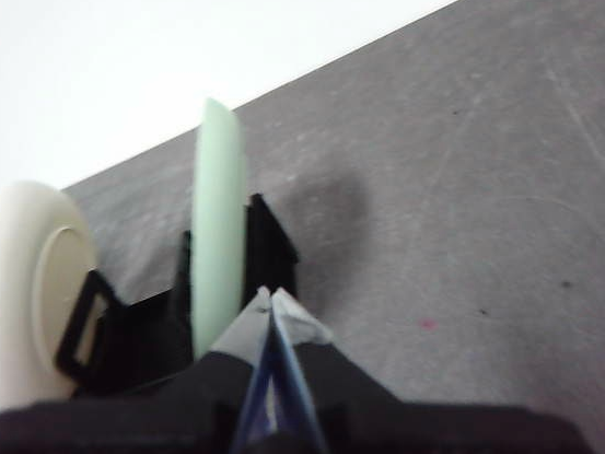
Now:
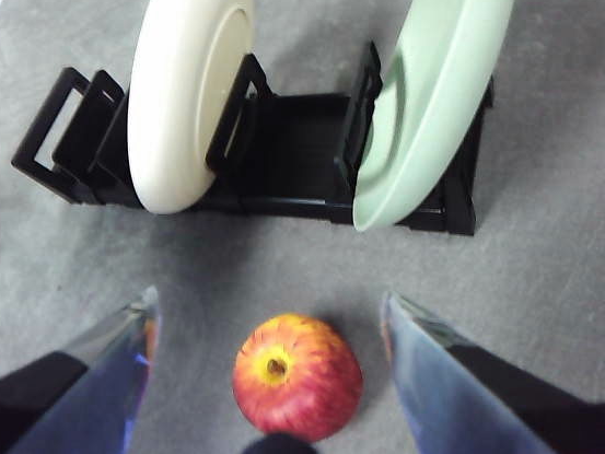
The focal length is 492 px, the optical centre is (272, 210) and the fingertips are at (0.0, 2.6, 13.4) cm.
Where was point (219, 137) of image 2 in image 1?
[68, 339]
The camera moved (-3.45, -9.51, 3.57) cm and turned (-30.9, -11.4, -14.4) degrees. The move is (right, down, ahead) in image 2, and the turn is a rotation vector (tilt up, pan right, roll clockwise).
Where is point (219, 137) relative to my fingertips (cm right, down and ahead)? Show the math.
In image 1: (68, 339)
Lens distortion: small
Corrected for the turn = (68, 339) rotated by (30.9, 11.4, 14.4) degrees = (181, 27)
Shift in y = 27 - 137 = -110 px
Pixels from centre = 27 - 210 = -183 px
Depth = (focal length * move down - pixels from centre * move ahead) / shift = (492 * (-9.51) - (-183) * 3.57) / (-110) = (-4678.92 - (-653.31)) / (-110) = -4025.61 / (-110) = 36.6 cm
Right of the camera = (x - centre x) * depth / focal length = (219 - 272) * 36.6 / 492 = -3.9 cm
Down from the camera = (y - centre y) * depth / focal length = (137 - 210) * 36.6 / 492 = -5.4 cm
Offset = (right, down, depth) - fingertips = (-3.9, -5.4, 36.6) - (0.0, 2.6, 13.4) = (-3.9, -8.0, 23.2) cm
Would the fingertips close on that exact spot? no
